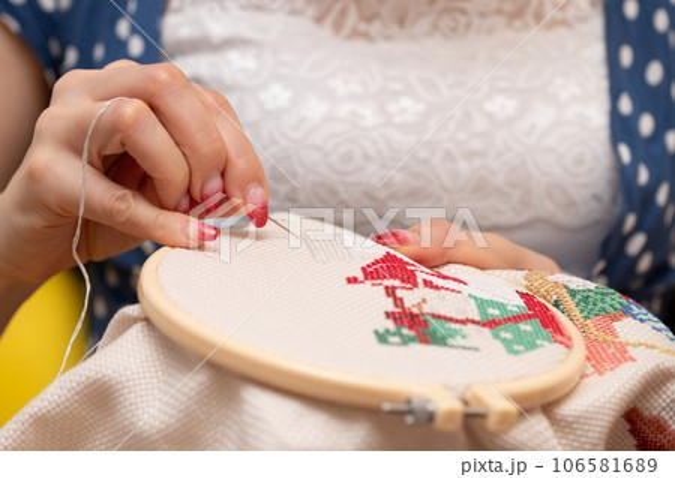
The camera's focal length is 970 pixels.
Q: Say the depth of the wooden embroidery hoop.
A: roughly 41.8 cm
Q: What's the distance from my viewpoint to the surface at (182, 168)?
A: roughly 54.5 cm
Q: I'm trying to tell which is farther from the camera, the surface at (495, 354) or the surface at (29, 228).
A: the surface at (29, 228)
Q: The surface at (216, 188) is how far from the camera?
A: roughly 56.0 cm
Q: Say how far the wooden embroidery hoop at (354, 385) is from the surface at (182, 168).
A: roughly 18.9 cm
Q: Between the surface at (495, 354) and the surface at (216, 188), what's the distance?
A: roughly 19.5 cm
